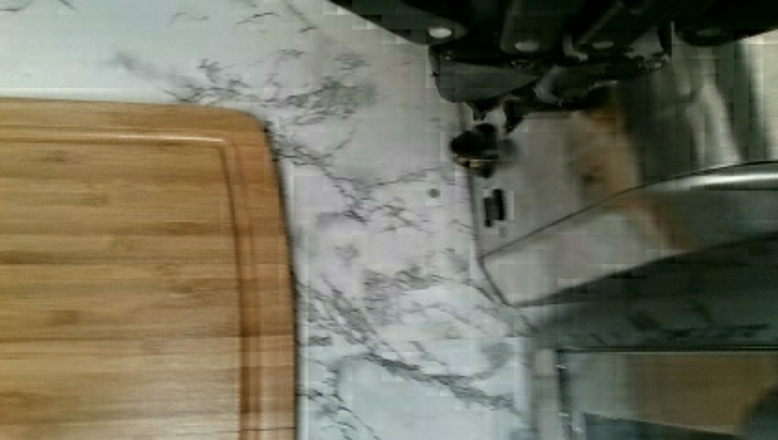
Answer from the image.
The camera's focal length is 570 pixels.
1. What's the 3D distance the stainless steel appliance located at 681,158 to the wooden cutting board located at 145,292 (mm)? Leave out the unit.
243
